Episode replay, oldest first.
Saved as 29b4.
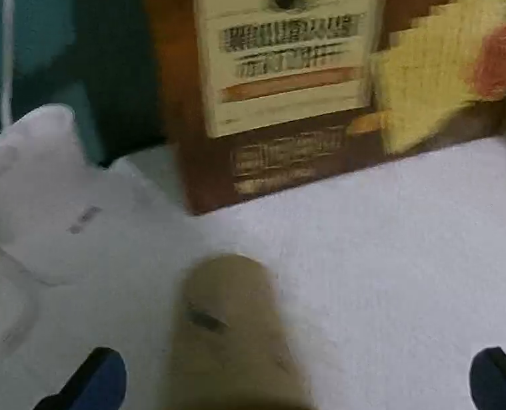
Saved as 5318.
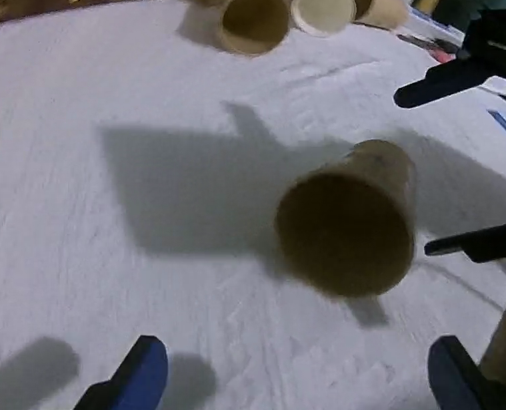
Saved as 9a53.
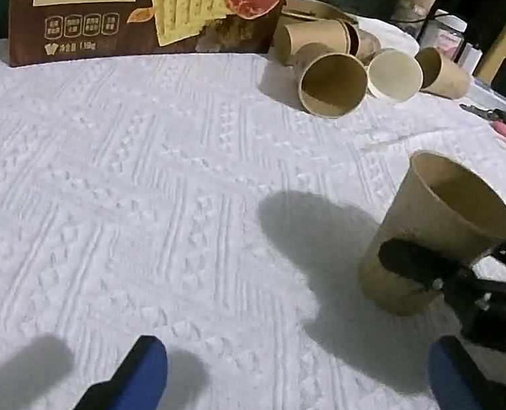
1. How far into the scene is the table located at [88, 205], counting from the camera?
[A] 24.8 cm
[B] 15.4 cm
[A]
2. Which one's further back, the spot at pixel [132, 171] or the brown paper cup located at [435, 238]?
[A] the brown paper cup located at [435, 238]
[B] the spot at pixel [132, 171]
[B]
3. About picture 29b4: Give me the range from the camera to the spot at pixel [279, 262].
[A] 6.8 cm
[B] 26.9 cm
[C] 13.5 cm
[B]
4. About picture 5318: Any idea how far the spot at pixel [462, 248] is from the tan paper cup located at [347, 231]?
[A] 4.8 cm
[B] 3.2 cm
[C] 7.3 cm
[C]
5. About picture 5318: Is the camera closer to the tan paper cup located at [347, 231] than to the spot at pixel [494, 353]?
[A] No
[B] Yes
[B]
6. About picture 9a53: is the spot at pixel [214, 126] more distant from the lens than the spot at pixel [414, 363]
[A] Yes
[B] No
[A]
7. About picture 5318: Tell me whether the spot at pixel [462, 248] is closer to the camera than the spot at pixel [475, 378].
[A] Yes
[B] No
[B]
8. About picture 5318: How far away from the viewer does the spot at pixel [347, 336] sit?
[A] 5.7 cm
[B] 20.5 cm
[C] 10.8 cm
[B]
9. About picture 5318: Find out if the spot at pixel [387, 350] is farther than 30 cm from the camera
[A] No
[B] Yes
[A]
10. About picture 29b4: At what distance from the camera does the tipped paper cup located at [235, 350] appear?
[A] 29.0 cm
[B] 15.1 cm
[B]
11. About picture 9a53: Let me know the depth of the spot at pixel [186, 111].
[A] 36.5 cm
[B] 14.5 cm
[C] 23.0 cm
[A]
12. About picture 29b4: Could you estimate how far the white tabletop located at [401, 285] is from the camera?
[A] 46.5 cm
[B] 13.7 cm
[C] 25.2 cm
[C]
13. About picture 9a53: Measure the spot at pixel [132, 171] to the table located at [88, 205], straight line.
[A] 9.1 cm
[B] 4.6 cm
[B]
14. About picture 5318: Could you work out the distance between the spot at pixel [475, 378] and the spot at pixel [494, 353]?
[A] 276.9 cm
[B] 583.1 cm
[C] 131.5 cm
[C]
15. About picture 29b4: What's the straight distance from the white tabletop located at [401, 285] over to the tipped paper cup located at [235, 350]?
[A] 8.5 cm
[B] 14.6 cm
[B]
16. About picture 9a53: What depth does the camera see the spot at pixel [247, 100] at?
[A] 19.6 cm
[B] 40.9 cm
[B]
